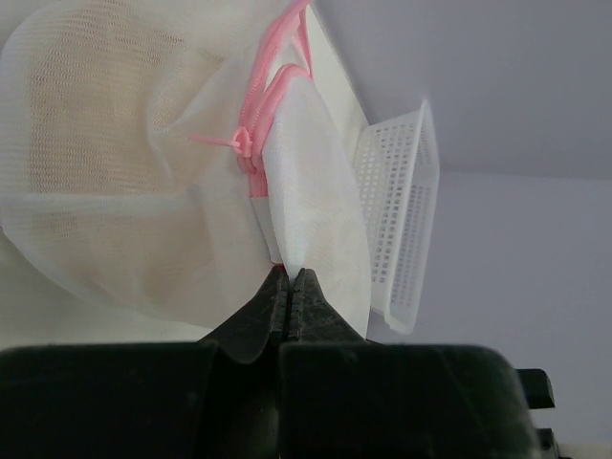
* **the spot at (391, 232) depth estimate:** 520 millimeters.
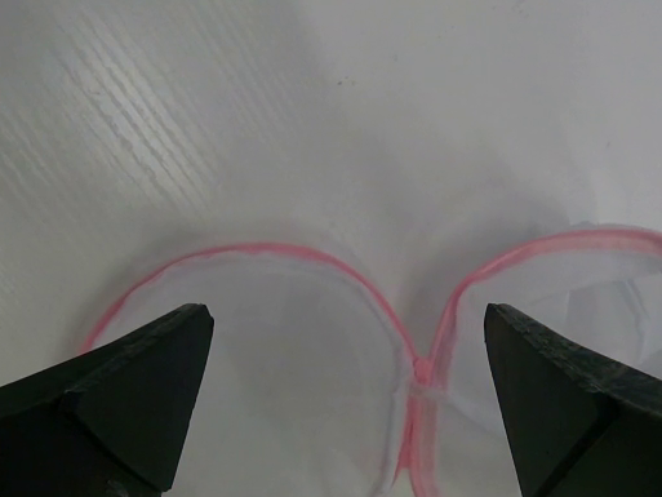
* **the spot at (170, 436) depth estimate:** 124 millimeters.
